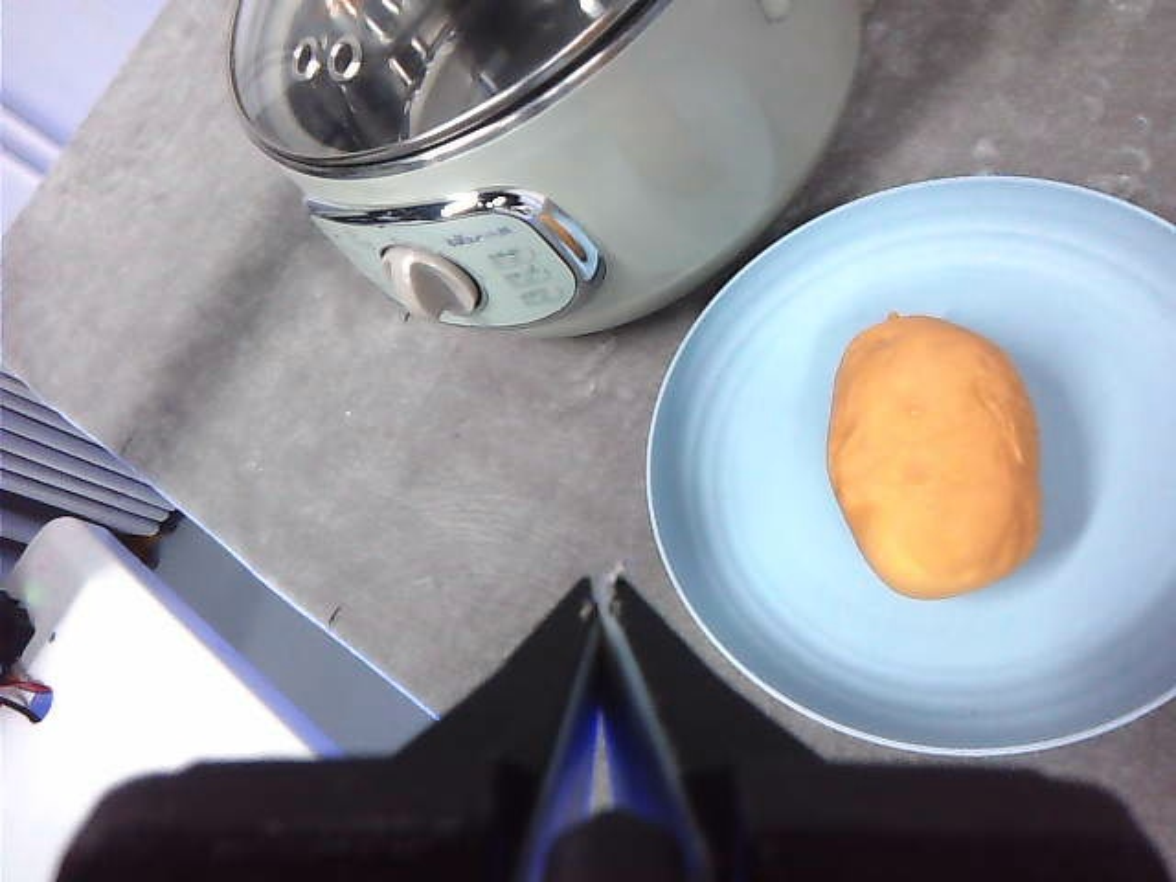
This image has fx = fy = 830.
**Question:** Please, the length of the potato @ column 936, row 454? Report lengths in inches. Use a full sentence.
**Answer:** The overall length of the potato @ column 936, row 454 works out to 3.5 in.

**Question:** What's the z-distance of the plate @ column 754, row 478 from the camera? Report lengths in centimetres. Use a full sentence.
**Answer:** The distance from the camera to the plate @ column 754, row 478 is 31.7 cm.

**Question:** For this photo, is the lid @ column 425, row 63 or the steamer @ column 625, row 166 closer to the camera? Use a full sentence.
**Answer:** The lid @ column 425, row 63 and the steamer @ column 625, row 166 differ in depth, and the closer of them is the steamer.

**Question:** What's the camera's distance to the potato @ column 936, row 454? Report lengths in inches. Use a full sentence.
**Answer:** Seen from the camera, the potato @ column 936, row 454 lies at a depth of 9.3 in.

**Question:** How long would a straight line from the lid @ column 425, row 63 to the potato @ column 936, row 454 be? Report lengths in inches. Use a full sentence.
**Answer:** The distance separating the lid @ column 425, row 63 and the potato @ column 936, row 454 is roughly 12.3 in.

